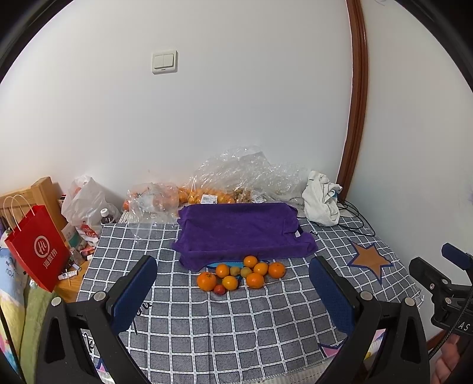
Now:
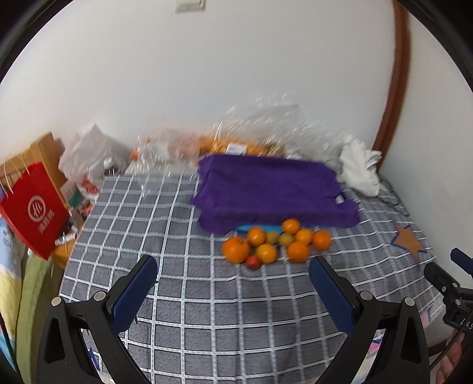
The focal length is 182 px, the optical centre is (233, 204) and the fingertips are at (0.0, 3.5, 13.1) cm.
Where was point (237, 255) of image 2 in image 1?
[206, 285]
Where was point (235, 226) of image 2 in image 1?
[207, 264]
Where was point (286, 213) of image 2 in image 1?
[248, 251]
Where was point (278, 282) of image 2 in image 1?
[240, 303]
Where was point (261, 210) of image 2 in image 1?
[227, 250]
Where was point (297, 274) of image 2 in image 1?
[255, 297]
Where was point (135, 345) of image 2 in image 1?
[135, 350]
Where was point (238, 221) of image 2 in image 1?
[209, 260]
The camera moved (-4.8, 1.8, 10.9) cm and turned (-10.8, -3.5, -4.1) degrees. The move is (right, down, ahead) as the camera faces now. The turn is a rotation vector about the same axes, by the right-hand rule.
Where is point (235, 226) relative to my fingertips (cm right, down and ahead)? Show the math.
In image 1: (207, 264)
Lens distortion: too large to triangulate
Depth ≈ 33.5 cm
Right of the camera = (x - centre x) * depth / focal length = (235 - 233) * 33.5 / 182 = 0.4 cm
Down from the camera = (y - centre y) * depth / focal length = (226 - 204) * 33.5 / 182 = 4.0 cm
From the fingertips = (right, down, depth) - fingertips = (0.4, 4.0, 33.5) - (0.0, 3.5, 13.1) = (0.4, 0.5, 20.4) cm
Would the fingertips close on that exact spot? no
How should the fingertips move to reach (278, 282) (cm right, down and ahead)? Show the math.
In image 1: (240, 303)
Lens distortion: too large to triangulate
Depth ≈ 26.5 cm
Right of the camera ≈ 7.2 cm
Down from the camera ≈ 12.4 cm
From the fingertips = (right, down, depth) - fingertips = (7.2, 12.4, 26.5) - (0.0, 3.5, 13.1) = (7.2, 8.9, 13.4) cm
Would the fingertips close on that exact spot? no
